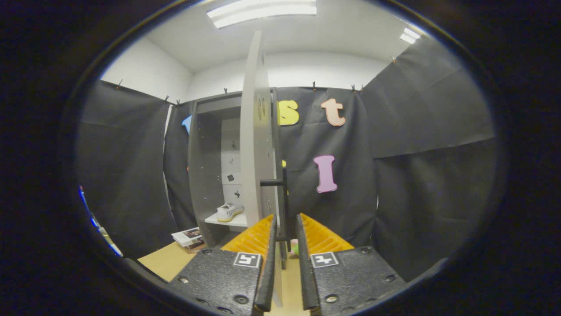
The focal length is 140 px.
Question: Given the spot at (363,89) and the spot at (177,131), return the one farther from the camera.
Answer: The spot at (177,131).

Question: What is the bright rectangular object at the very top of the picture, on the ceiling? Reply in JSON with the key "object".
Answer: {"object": "ceiling light"}

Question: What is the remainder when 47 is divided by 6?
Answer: The remainder is 5.

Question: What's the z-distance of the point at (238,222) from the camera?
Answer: 545 mm.

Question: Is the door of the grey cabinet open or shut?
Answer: The cabinet door is open.

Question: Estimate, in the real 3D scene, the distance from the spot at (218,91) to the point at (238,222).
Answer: 1426 mm.

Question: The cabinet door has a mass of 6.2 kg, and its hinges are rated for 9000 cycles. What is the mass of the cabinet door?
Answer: 6.2 kg

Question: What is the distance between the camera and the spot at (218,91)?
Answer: 1277 mm.

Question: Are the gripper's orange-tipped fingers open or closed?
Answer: The gripper is slightly open, with a gap between its fingers.

